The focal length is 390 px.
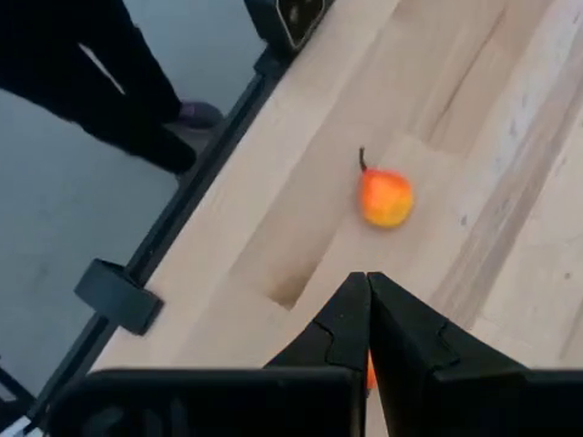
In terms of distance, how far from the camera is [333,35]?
280 millimetres

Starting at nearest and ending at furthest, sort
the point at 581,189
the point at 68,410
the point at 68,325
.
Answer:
the point at 68,410, the point at 581,189, the point at 68,325

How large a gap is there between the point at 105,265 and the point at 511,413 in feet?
0.88

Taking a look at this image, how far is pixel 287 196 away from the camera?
0.25 m

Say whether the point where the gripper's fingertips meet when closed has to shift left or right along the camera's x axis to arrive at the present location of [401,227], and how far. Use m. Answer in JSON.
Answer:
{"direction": "right", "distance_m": 0.046}

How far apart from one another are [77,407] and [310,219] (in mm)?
211

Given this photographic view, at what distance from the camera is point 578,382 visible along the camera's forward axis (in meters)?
0.03

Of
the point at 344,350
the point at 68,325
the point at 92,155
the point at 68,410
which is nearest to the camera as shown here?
the point at 68,410

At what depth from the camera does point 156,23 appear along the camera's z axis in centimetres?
138.9

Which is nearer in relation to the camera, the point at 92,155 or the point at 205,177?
the point at 205,177

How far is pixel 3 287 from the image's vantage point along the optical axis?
1.27 meters

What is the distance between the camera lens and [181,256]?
0.26m

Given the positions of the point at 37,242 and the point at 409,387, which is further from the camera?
the point at 37,242

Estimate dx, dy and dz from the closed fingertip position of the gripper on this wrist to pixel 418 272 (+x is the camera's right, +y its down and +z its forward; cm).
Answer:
(5.3, 1.2, 11.3)

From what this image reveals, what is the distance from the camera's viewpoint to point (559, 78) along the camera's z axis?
234mm

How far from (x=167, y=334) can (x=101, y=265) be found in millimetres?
63

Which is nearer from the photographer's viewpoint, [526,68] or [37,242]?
[526,68]

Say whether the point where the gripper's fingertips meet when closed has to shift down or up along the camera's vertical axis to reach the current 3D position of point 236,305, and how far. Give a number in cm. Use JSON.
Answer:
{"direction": "down", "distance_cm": 3.3}

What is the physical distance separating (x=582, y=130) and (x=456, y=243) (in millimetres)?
105

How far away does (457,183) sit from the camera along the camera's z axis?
230 mm

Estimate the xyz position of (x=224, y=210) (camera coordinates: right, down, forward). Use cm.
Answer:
(-4.3, -0.5, 26.0)

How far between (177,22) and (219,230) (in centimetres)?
133.7

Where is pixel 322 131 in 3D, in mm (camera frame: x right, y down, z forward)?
(21, -57, 261)

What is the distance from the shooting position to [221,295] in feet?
0.80

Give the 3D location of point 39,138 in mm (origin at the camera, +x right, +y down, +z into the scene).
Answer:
(-848, -269, 1400)

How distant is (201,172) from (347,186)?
0.10m

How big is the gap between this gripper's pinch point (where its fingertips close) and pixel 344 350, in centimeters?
4.6
